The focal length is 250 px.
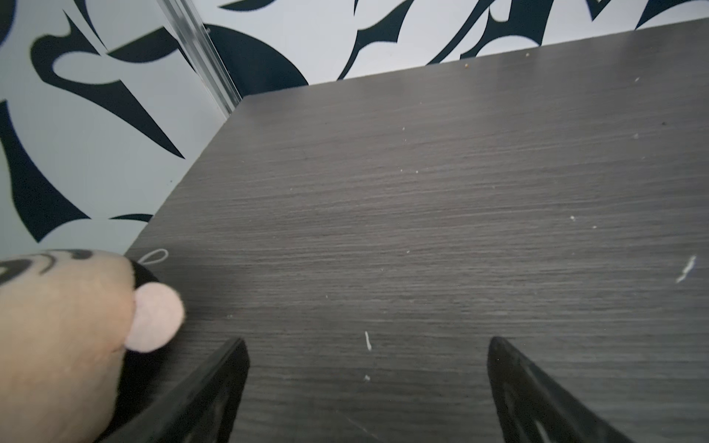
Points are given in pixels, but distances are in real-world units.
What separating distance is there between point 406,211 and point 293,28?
1.212 ft

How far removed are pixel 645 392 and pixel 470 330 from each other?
7.5cm

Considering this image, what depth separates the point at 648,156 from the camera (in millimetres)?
196

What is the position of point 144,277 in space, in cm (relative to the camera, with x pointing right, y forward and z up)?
(-12.9, 14.6, -3.6)

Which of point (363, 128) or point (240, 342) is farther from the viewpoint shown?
point (363, 128)

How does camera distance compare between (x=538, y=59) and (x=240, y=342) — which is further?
(x=538, y=59)

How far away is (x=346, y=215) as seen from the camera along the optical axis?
21.8 centimetres

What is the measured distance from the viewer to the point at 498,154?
0.757 feet

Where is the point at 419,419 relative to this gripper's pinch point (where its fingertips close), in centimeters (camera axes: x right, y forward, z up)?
(2.8, 2.8, -4.6)

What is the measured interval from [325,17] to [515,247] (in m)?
0.411

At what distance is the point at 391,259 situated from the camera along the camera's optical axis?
0.182 metres

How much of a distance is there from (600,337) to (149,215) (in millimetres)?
468

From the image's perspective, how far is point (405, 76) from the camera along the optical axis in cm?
37.7

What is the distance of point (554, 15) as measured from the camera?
0.363m

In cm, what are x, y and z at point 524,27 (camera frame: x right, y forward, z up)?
(24.5, 37.6, 26.1)

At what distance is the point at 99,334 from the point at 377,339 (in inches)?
5.51

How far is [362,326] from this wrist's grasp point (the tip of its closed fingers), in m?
0.064

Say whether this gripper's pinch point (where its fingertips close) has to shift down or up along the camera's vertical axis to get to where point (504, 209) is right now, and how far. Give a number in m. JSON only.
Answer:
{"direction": "up", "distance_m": 0.052}

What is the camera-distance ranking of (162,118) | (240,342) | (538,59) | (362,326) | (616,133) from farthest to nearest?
(162,118), (538,59), (616,133), (362,326), (240,342)

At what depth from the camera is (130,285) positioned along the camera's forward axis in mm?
136

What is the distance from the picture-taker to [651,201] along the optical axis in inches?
6.76

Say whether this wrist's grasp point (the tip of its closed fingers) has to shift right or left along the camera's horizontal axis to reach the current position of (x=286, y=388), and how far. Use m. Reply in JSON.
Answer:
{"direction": "left", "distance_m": 0.043}

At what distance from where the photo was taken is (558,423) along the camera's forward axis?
0.200 ft

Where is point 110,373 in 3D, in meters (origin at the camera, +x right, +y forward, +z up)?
(-0.126, 0.124, -0.076)

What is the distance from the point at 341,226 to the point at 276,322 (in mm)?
83

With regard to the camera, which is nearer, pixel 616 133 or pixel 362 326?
pixel 362 326

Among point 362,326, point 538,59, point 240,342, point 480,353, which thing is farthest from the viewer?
point 538,59
